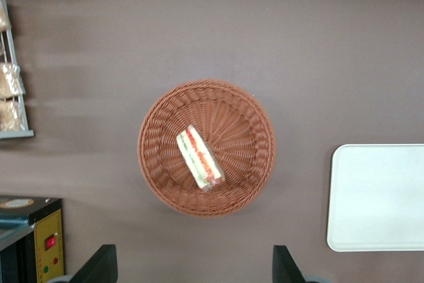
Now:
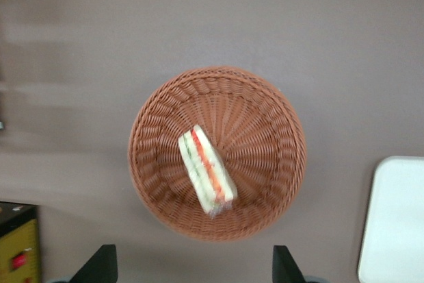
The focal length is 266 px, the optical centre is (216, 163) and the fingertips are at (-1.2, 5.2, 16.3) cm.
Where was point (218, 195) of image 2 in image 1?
[209, 175]
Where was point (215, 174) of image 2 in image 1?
[206, 160]
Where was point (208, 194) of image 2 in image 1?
[202, 175]
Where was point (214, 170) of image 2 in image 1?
[205, 157]
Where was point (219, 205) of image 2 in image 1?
[210, 183]
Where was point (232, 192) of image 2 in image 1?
[220, 173]
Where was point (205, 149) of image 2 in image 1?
[198, 142]
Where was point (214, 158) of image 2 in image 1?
[205, 149]
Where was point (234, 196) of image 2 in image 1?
[221, 176]
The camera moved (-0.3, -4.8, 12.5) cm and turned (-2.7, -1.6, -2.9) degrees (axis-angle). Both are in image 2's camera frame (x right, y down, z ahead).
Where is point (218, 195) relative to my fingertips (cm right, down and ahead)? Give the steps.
In image 1: (209, 175)
Lens distortion: small
With the camera's turn undone = (209, 175) rotated by (2.7, 1.6, 2.9) degrees = (216, 162)
Parallax in y = 162 - 195 = -33 px
Pixels from centre = 162 - 163 = -1 px
Depth = (focal length × move down - pixels from centre × move ahead) / parallax = (266 × (-4.8) - (-1) × 12.5) / (-33) = (-1276.8 - (-12.5)) / (-33) = -1264.3 / (-33) = 38.3 cm
Right of the camera = (x - centre x) × depth / focal length = (218 - 216) × 38.3 / 266 = 0.3 cm
Down from the camera = (y - centre y) × depth / focal length = (195 - 163) × 38.3 / 266 = 4.6 cm
Offset = (right, down, depth) - fingertips = (0.3, 4.6, 38.3) - (-1.2, 5.2, 16.3) = (1.5, -0.6, 22.0) cm
Between the fingers? no
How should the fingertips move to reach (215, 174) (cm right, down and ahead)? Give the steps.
In image 1: (206, 160)
Lens distortion: small
With the camera's turn undone = (206, 160) rotated by (2.7, 1.6, 2.9) degrees = (214, 147)
Parallax in y = 147 - 174 = -27 px
Pixels from centre = 147 - 163 = -16 px
Depth = (focal length × move down - pixels from centre × move ahead) / parallax = (266 × (-4.8) - (-16) × 12.5) / (-27) = (-1276.8 - (-200)) / (-27) = -1076.8 / (-27) = 39.9 cm
Right of the camera = (x - centre x) × depth / focal length = (215 - 216) × 39.9 / 266 = -0.1 cm
Down from the camera = (y - centre y) × depth / focal length = (174 - 163) × 39.9 / 266 = 1.6 cm
Offset = (right, down, depth) - fingertips = (-0.1, 1.6, 39.9) - (-1.2, 5.2, 16.3) = (1.1, -3.6, 23.6) cm
Between the fingers? no
